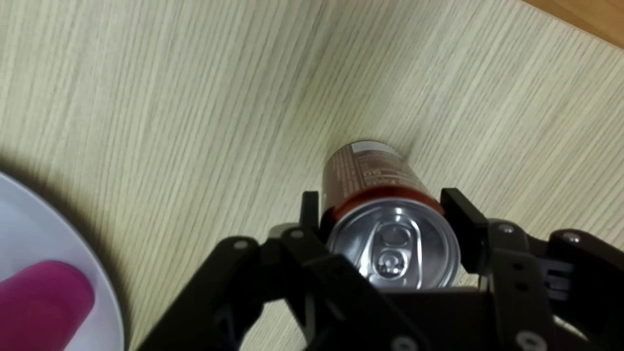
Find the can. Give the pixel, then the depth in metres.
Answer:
[375,167], 0.167 metres

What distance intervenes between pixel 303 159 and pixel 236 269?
0.142 m

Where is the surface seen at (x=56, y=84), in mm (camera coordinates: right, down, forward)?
(-168, -60, 234)

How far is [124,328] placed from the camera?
11.33 inches

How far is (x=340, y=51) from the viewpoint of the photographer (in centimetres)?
21.9

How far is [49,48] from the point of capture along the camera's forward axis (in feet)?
0.745

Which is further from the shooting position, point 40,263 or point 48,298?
point 40,263

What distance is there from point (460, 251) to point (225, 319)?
0.100m

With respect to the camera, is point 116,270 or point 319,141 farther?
point 116,270

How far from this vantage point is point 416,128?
23.0 centimetres

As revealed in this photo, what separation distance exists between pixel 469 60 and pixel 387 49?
0.050 metres

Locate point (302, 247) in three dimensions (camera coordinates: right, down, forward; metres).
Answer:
(-0.004, 0.023, 0.116)

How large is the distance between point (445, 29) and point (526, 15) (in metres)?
0.047

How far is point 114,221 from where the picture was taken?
260 mm

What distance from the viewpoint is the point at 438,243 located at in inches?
5.48

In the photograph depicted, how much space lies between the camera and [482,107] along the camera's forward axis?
22.4 cm

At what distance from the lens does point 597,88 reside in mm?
218
